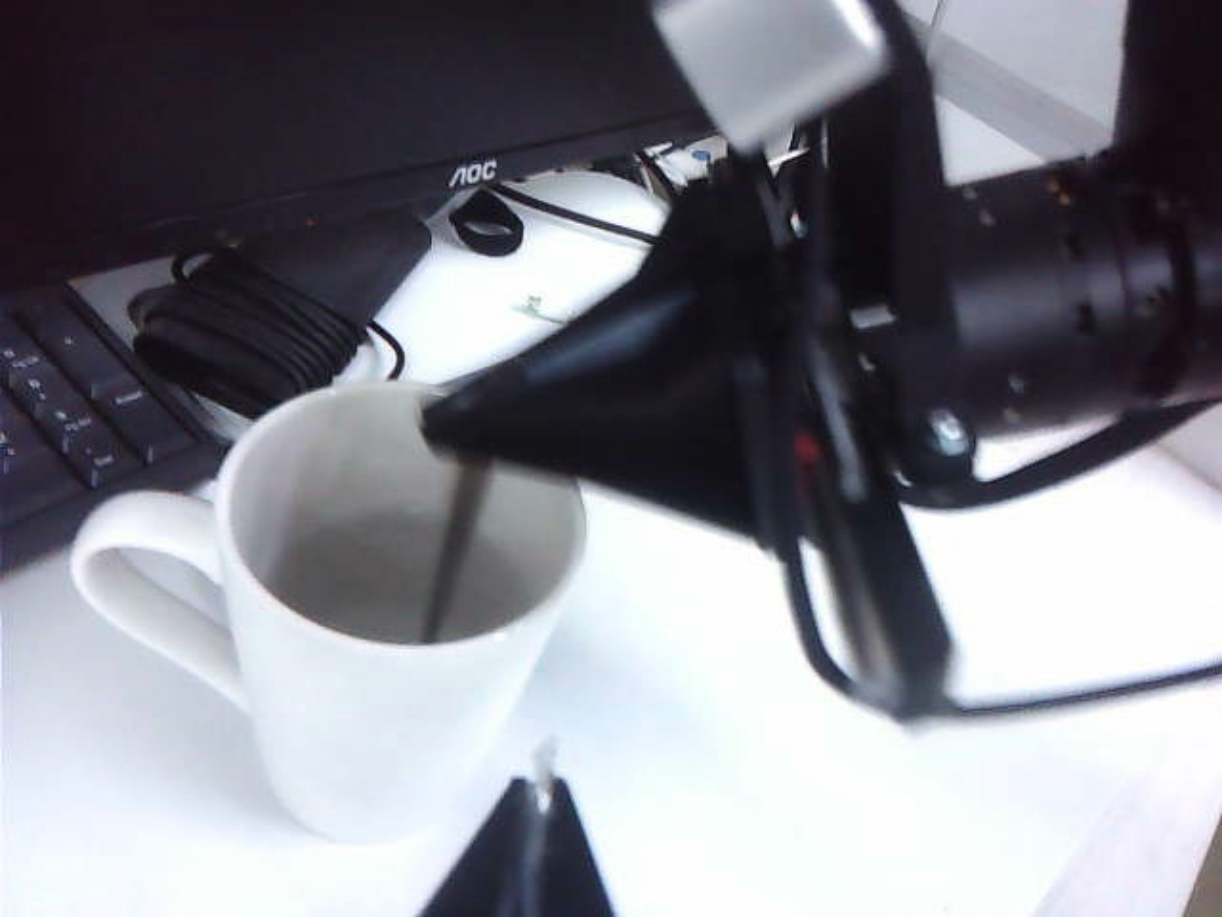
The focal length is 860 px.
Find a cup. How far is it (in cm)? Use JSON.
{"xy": [316, 539], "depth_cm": 22.9}
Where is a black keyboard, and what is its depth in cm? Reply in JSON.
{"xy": [90, 425], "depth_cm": 30.0}
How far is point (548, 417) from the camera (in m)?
0.184
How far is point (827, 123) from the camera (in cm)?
15.2
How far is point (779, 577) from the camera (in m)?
0.382
